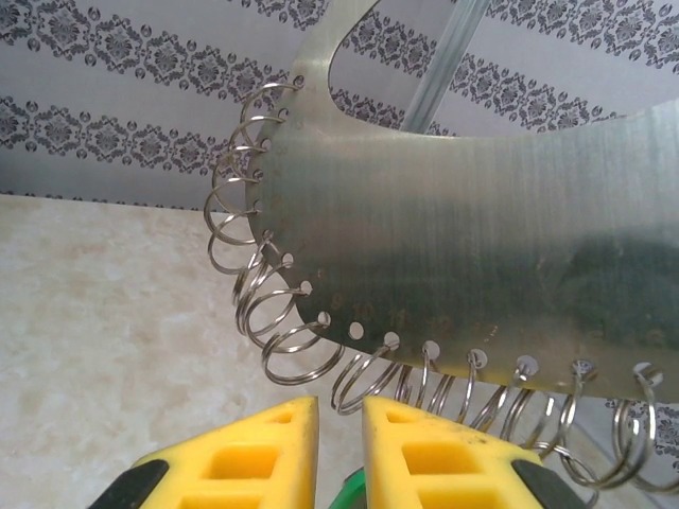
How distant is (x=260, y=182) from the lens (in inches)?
4.65

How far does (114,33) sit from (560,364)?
25.32 inches

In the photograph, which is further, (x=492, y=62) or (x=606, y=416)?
(x=492, y=62)

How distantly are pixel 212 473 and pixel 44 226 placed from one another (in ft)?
1.83

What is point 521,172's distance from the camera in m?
0.08

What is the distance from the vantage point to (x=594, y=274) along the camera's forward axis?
0.08 meters

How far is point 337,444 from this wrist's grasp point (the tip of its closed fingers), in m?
0.34

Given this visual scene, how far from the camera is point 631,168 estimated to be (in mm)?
74

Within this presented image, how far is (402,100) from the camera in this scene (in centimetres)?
81.8

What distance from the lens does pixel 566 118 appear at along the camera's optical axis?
63.3cm

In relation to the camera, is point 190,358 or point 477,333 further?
point 190,358

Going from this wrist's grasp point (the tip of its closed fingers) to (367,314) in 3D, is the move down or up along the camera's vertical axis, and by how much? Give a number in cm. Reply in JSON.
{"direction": "up", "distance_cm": 2.2}

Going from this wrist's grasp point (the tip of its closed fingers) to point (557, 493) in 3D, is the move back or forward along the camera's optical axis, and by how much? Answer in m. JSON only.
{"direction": "back", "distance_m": 0.038}

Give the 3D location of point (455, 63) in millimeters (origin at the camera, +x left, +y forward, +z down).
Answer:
(-219, 785, -371)

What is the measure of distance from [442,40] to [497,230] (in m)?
0.81

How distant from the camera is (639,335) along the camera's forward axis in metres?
0.07

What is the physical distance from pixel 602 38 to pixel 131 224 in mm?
719

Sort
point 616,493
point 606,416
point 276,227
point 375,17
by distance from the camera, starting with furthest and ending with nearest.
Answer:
1. point 375,17
2. point 606,416
3. point 616,493
4. point 276,227

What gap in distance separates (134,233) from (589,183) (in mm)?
581

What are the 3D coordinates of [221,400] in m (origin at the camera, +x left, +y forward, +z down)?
(0.113, 0.396, 0.135)

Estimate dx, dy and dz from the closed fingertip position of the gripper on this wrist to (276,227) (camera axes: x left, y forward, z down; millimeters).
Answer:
(18, 22, -44)

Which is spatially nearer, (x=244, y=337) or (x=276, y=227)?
(x=276, y=227)

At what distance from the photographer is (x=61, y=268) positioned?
17.96 inches

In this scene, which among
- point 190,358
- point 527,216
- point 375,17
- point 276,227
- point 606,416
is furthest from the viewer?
point 375,17

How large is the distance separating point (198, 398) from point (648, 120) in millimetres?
397

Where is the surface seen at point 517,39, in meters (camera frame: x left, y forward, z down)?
(-0.299, 0.696, -0.370)

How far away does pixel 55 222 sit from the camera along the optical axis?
0.52 meters
